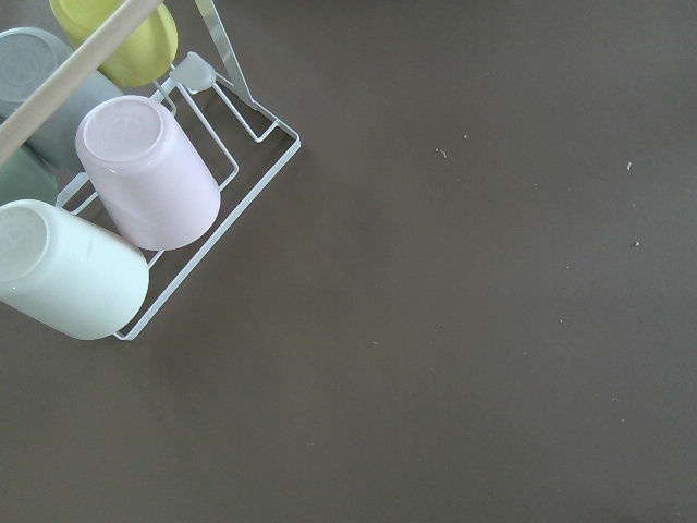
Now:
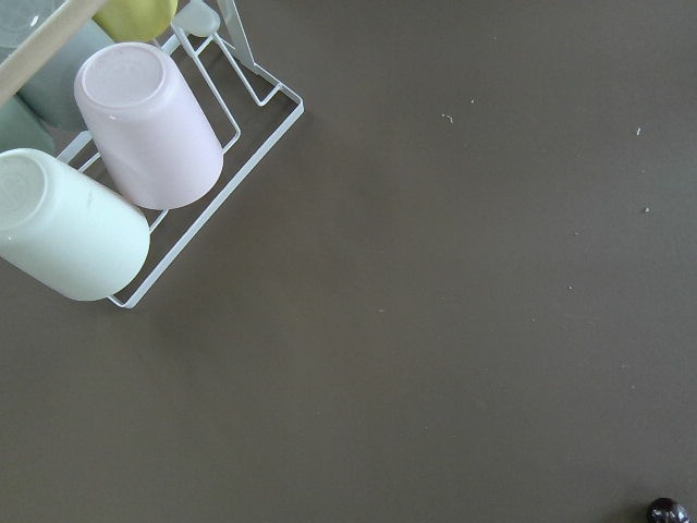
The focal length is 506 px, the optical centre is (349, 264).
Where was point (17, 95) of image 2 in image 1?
[23, 145]
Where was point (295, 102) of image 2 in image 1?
[292, 138]
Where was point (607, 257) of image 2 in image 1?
[598, 291]
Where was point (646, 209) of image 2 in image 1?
[636, 243]
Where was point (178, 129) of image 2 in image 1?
[175, 178]
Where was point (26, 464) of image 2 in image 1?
[29, 493]
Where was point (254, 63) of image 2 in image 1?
[252, 100]
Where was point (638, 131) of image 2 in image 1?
[629, 165]
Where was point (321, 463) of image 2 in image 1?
[316, 494]
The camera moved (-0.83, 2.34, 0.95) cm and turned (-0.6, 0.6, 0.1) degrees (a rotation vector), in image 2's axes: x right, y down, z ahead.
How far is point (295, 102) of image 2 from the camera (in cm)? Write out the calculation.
Match in image 1: (292, 138)
Lens distortion: small
With the camera's turn undone = (292, 138) rotated by (0.6, -0.6, -0.1) degrees = (286, 132)
Shift in y = 132 - 102 = 30 px
Pixels from centre = 132 - 264 = -132 px
Depth = (focal length * move down - pixels from centre * move ahead) / shift = (506 * 2.34 - (-132) * 0.95) / 30 = (1184.04 - (-125.4)) / 30 = 1309.44 / 30 = 43.6 cm
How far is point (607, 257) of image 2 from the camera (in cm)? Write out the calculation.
Match in image 1: (598, 291)
Lens distortion: small
With the camera's turn undone = (598, 291) rotated by (0.6, -0.6, -0.1) degrees = (591, 285)
Shift in y = 285 - 257 = 28 px
Pixels from centre = 285 - 264 = 21 px
Depth = (focal length * move down - pixels from centre * move ahead) / shift = (506 * 2.34 - 21 * 0.95) / 28 = (1184.04 - 19.95) / 28 = 1164.09 / 28 = 41.6 cm
